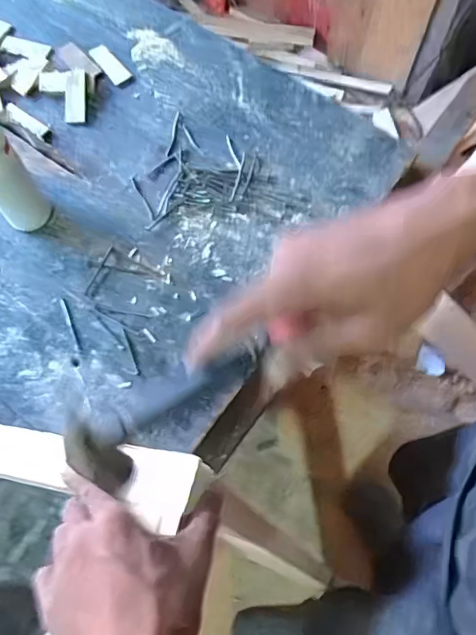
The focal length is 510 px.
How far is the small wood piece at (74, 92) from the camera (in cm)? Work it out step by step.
Endpoints: (75, 68), (75, 124)
Real size ~ 7.6 cm
Size in the image = 124 - 68 = 56 px
Depth = focal length * real size / size in the image = 510 * 7.6 / 56 = 69.2 cm
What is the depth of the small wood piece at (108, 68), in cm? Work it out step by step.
Endpoints: (94, 47), (126, 82)
Real size ~ 6.8 cm
Size in the image = sqrt((126 - 94)**2 + (82 - 47)**2) = 47 px
Depth = focal length * real size / size in the image = 510 * 6.8 / 47 = 73.8 cm
